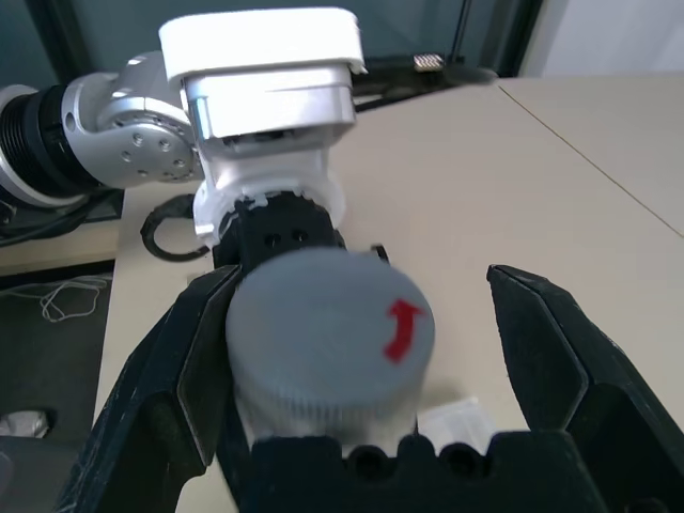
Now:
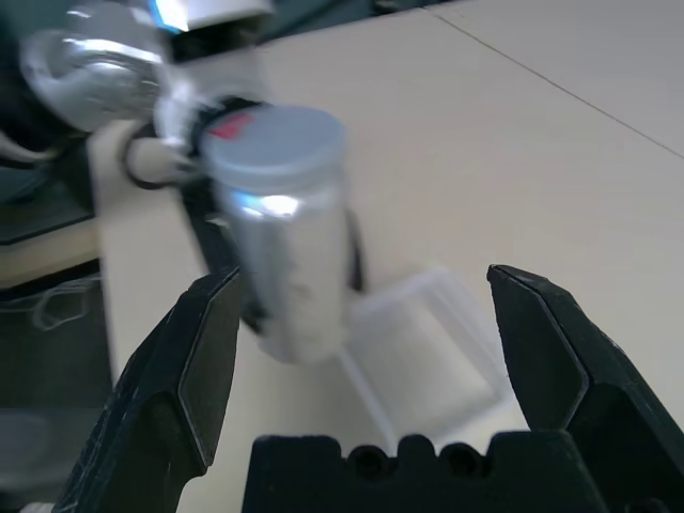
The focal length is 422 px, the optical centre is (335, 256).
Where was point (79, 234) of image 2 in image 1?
[104, 232]
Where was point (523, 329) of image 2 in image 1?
on the gripper
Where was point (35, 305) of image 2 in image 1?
[47, 294]
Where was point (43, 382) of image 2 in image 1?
[35, 376]
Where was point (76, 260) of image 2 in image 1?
[95, 257]
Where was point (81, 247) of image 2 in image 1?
[103, 246]
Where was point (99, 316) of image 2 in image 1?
[106, 318]
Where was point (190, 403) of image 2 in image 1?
on the gripper
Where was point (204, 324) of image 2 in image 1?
on the gripper
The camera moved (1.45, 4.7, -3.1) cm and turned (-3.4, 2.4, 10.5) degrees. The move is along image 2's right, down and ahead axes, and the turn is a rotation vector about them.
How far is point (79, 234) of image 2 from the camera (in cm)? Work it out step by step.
In image 1: (104, 232)
Lens distortion: small
Corrected for the turn = (104, 232) rotated by (3.4, -2.4, -10.5) degrees = (77, 251)
Disparity in y = 251 - 234 = 17 px
Pixels from centre = 251 - 256 = -5 px
Depth = (focal length × move down - pixels from centre × move ahead) / disparity = (422 × 4.7 - (-5) × (-3.1)) / 17 = (1983.4 - 15.5) / 17 = 1967.9 / 17 = 115.8 cm
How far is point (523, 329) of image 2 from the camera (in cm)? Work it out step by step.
In image 1: it moves with the camera, so can't triangulate
Depth ≈ 10.0 cm
